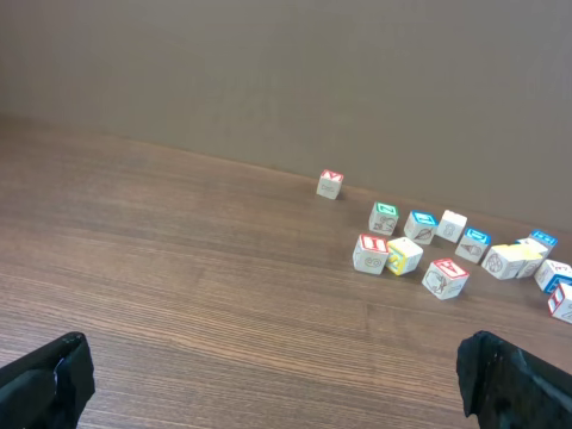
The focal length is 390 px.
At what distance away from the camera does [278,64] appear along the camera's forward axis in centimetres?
55.9

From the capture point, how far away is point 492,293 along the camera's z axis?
444 mm

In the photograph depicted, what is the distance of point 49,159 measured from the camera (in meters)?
0.521

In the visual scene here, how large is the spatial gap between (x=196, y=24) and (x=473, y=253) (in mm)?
487

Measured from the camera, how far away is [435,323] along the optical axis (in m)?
0.381

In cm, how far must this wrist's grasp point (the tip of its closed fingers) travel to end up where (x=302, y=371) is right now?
22.5

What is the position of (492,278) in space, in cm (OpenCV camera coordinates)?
(25.3, 7.8, 47.2)

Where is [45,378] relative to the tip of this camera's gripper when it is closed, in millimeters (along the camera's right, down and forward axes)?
(-46, -1, -19)

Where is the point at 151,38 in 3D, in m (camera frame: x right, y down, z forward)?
(-0.194, -0.254, 0.555)

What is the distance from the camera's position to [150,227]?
428 mm

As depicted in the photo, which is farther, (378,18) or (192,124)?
(192,124)

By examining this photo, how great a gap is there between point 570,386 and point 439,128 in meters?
0.571

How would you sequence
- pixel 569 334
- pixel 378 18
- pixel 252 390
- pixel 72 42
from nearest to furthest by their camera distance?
pixel 252 390 < pixel 569 334 < pixel 378 18 < pixel 72 42

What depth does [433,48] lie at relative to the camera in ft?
1.743

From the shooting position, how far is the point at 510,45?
20.55 inches

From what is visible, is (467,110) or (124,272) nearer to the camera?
(124,272)

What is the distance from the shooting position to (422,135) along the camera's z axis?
1.937ft

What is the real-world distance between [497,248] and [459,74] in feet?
0.817

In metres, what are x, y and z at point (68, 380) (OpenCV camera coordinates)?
(-0.048, 0.037, 0.084)

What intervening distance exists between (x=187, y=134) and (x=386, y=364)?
0.459m

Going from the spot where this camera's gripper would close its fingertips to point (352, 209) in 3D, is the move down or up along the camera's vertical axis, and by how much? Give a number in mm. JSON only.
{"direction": "up", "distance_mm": 42}

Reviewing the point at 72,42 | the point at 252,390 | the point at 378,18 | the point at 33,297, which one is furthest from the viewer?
the point at 72,42

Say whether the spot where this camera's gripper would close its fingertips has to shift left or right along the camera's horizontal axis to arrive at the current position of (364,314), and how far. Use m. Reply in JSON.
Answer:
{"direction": "right", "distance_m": 0.077}

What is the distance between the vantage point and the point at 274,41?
544 millimetres

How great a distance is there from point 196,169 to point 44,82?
280mm

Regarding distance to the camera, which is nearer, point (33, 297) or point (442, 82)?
point (33, 297)

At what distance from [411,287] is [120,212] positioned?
1.110 feet
